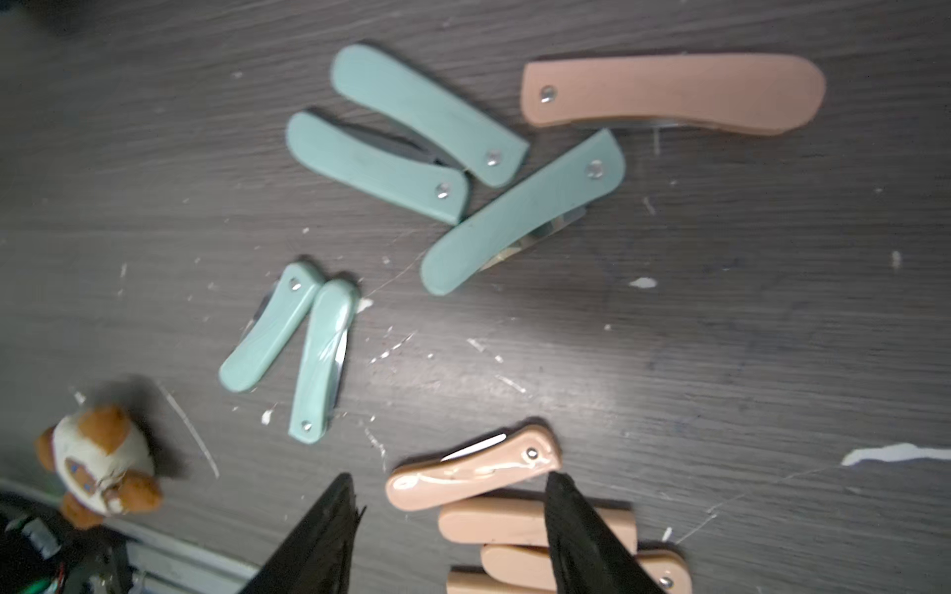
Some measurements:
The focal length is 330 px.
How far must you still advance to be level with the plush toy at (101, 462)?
The axial distance from the jaws to the plush toy at (101, 462) is 3.4 in.
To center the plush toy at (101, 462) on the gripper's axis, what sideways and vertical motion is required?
Aligning the claw with the plush toy at (101, 462) in the gripper's frame takes 9.4 in left and 3.9 in down.
